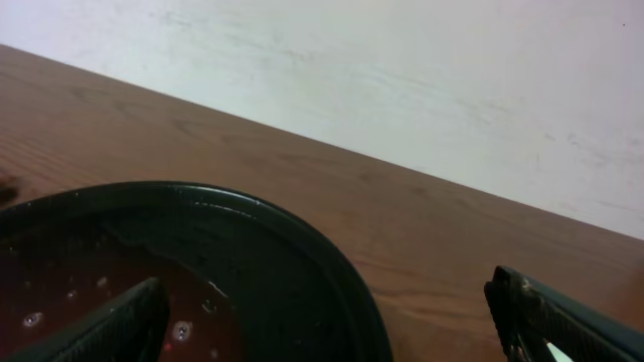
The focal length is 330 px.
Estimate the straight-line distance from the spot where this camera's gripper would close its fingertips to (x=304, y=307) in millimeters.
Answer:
212

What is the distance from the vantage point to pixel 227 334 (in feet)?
0.831

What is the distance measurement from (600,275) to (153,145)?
674 mm

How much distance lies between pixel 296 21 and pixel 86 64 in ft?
1.448

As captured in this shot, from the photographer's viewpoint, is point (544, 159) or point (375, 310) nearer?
point (375, 310)

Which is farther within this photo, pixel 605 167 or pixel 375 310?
pixel 605 167

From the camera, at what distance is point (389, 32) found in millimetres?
530

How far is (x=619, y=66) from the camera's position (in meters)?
0.503

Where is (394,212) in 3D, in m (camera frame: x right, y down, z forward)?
(0.110, 0.048, 0.473)

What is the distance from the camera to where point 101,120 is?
49.6cm

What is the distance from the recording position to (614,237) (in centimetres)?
58.5

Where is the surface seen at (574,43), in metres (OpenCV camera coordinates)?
(0.394, -0.210, 0.499)

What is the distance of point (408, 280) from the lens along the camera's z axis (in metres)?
0.360

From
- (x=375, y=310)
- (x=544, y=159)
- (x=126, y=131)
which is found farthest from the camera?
(x=544, y=159)

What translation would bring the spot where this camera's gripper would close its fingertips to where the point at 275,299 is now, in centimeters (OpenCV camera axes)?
(-3.9, 7.2, 19.7)

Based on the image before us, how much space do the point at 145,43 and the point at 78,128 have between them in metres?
0.232

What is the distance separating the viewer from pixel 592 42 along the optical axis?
49.5 centimetres

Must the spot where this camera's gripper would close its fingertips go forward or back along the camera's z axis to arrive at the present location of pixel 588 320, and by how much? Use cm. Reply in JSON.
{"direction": "back", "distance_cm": 3.2}

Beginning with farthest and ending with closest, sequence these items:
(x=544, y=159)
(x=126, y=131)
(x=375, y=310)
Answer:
(x=544, y=159) > (x=126, y=131) > (x=375, y=310)

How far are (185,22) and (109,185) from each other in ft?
1.205

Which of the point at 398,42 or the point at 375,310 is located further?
the point at 398,42

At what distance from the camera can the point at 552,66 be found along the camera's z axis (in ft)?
1.695

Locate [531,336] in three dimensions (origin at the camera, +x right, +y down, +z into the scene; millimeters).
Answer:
(53, 39, 81)

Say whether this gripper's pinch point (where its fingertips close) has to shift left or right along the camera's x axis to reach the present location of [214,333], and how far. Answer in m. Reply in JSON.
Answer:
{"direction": "left", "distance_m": 0.081}

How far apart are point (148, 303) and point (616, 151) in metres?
0.735

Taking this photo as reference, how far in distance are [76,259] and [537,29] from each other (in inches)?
26.01

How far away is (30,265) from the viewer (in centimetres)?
26.2
